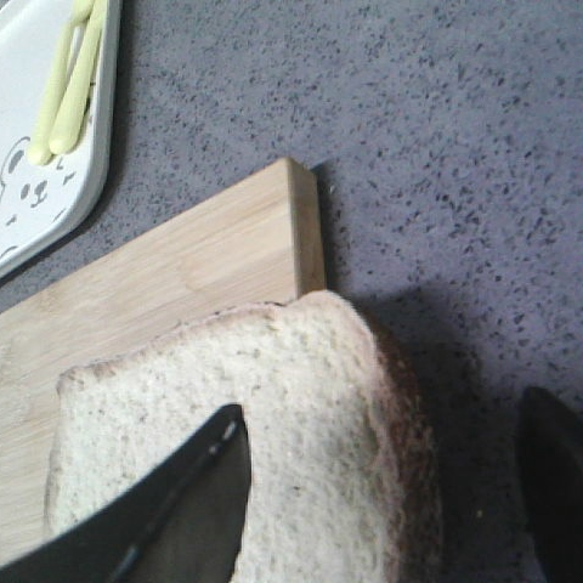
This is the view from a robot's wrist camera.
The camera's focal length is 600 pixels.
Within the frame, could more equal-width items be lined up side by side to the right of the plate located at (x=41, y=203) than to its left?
yes
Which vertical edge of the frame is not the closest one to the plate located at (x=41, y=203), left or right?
right
